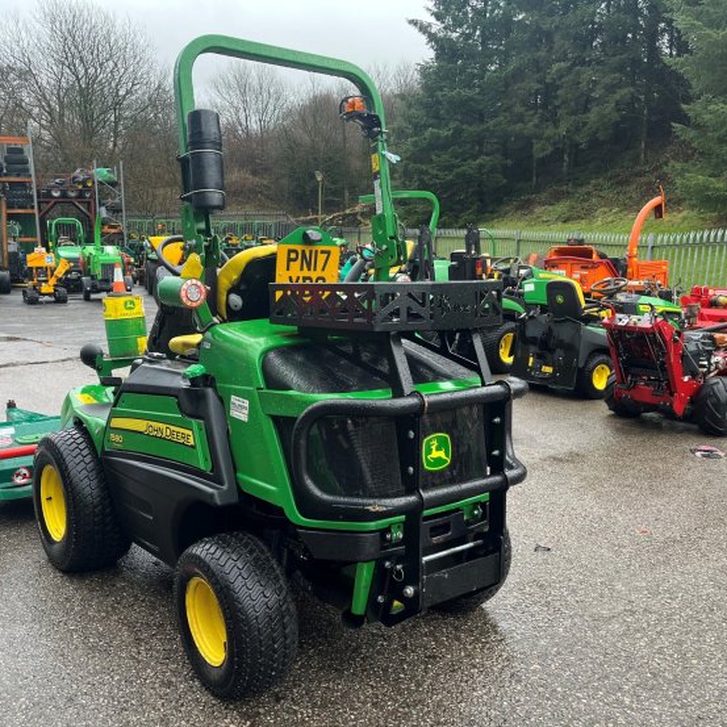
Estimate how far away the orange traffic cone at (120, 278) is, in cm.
445.7
